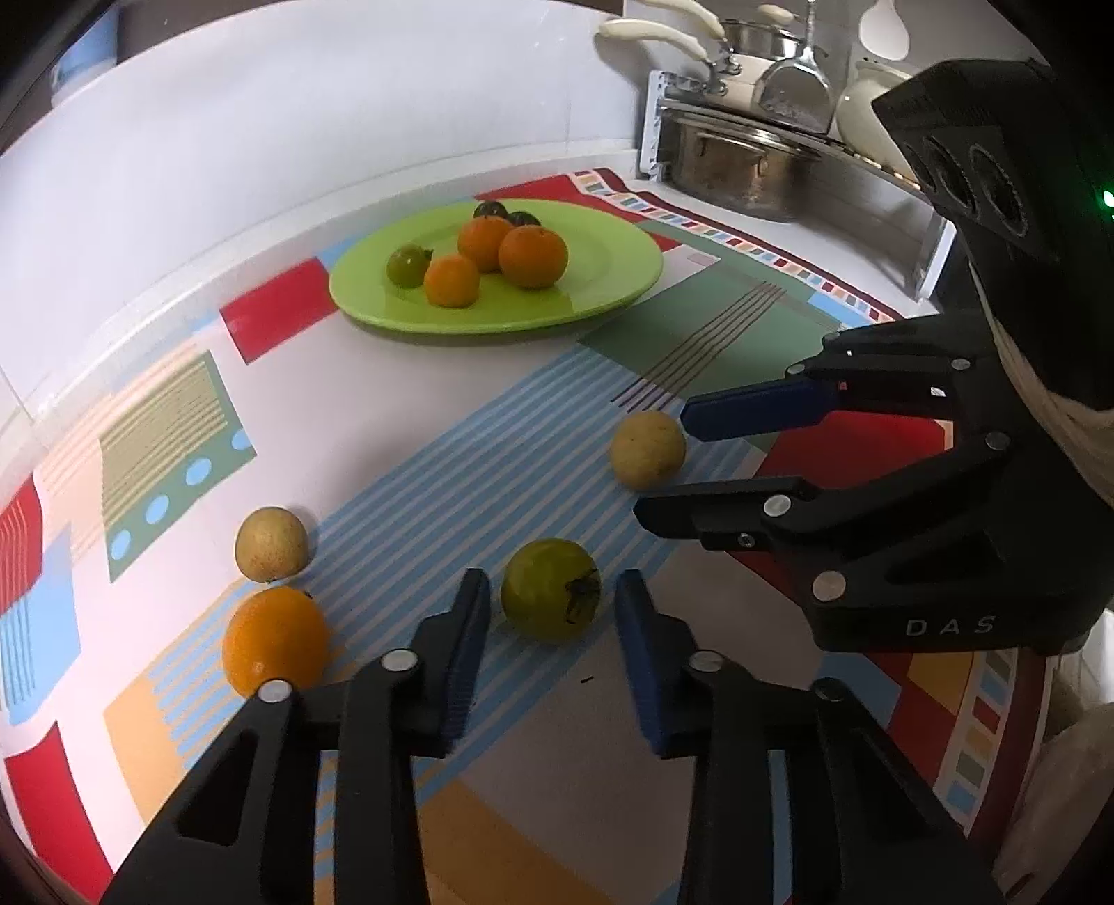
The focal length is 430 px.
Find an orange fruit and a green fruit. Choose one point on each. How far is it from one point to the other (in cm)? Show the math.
Orange fruit: pixel (276, 636), depth ≈ 9.0 cm
Green fruit: pixel (551, 583), depth ≈ 10.6 cm
Offset across the image ≈ 7.4 cm
Depth offset = 10.6 - 9.0 = 1.6 cm
Distance = sqrt(offset across the image^2 + depth offset^2) = sqrt(7.4^2 + 1.6^2) = 7.6 cm
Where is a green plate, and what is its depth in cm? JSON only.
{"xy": [613, 259], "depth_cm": 25.2}
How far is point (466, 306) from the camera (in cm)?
21.6
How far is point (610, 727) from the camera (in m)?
0.103
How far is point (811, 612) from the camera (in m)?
0.068
